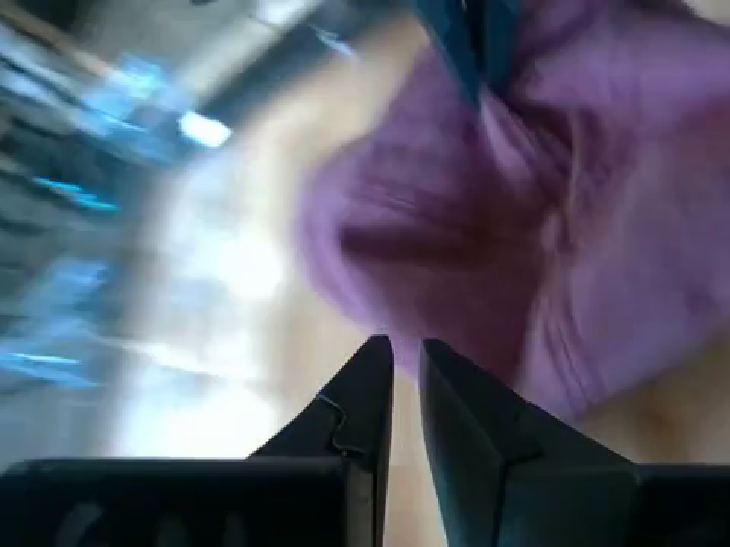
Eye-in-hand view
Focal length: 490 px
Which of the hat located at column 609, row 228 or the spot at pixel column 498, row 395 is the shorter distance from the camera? The spot at pixel column 498, row 395
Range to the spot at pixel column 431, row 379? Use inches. 3.6 inches
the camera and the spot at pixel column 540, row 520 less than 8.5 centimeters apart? Yes
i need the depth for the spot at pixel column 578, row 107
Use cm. 20.0 centimeters
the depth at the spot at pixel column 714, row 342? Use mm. 189 millimeters
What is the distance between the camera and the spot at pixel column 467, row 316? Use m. 0.228 meters
